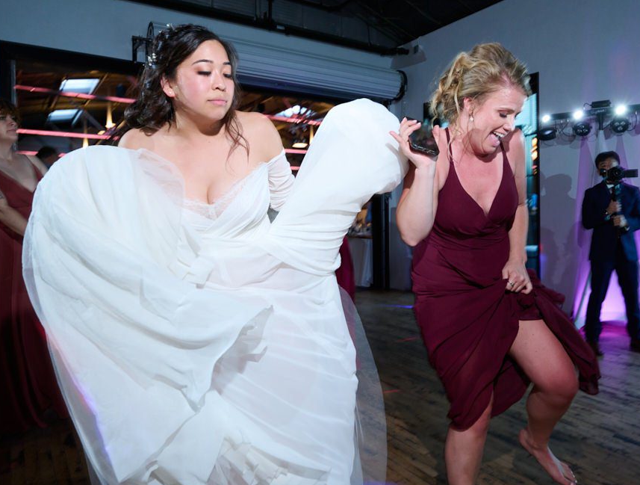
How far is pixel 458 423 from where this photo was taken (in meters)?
1.74

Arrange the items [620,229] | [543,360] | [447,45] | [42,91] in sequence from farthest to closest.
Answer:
[447,45] > [42,91] > [620,229] > [543,360]

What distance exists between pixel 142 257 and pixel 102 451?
18.0 inches

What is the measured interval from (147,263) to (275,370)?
17.8 inches

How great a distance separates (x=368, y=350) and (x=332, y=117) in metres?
0.78

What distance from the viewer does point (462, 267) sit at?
186cm

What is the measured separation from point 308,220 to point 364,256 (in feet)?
24.7

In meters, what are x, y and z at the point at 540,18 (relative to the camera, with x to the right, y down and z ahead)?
(2.68, -2.72, 6.42)

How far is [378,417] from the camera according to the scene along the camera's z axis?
164 cm

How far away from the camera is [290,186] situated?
173cm

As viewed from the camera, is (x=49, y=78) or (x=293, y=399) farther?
(x=49, y=78)

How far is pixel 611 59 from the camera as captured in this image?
5.69 metres

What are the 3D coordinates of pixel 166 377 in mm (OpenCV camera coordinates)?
(-359, 317, 1225)

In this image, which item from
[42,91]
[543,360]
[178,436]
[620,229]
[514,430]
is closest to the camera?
[178,436]

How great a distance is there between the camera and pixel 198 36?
1.56 metres

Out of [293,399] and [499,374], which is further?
[499,374]

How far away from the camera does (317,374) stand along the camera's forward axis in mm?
1475

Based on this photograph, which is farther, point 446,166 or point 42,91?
point 42,91

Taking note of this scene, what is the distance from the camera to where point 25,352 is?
2.99 metres

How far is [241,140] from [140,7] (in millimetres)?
5422

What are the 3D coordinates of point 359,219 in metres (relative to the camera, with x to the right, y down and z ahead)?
(0.71, -0.41, 9.42)

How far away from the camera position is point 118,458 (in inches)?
46.6

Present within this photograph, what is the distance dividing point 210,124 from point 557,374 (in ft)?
4.61
